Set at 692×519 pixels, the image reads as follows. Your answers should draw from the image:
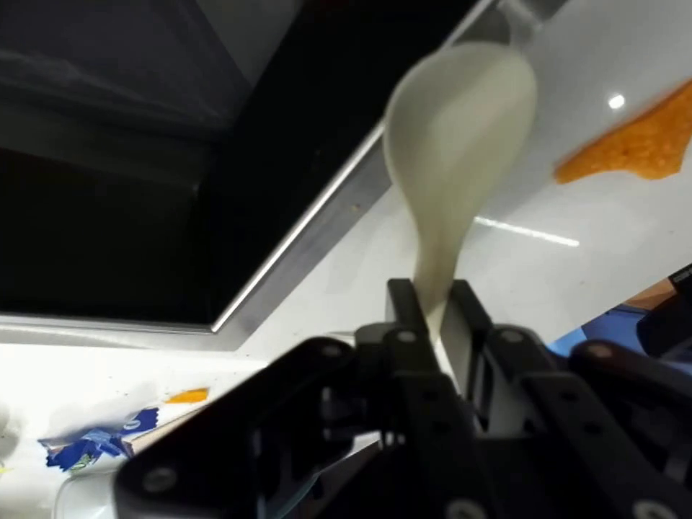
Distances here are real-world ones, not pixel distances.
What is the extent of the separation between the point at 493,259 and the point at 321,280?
0.240 ft

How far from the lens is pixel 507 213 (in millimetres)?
194

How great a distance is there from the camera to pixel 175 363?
23.4 cm

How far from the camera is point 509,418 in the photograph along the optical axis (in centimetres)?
11.0

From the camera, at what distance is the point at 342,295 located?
0.22 meters

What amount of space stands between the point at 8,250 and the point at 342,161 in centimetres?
12.3

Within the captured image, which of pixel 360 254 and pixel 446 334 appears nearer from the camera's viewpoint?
pixel 446 334

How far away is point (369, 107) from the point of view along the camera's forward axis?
14.3cm

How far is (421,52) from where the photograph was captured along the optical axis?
5.14 inches

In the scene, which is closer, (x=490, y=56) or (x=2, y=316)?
(x=490, y=56)

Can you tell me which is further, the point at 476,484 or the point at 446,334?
the point at 446,334

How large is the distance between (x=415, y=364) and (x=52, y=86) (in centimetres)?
24.9

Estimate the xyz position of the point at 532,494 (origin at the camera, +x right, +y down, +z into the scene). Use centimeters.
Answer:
(2.9, 3.7, 8.4)

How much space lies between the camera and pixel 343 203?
16.4 centimetres

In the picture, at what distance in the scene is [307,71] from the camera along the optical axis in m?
0.18

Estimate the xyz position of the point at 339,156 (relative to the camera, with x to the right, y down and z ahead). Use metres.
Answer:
(-0.002, -0.030, 0.152)

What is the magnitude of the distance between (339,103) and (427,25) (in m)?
0.04

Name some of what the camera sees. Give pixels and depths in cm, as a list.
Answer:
- counter [600,269]: 25.5 cm
- chip [650,145]: 17.2 cm
- bin [333,219]: 17.0 cm
- spoon [459,122]: 14.1 cm
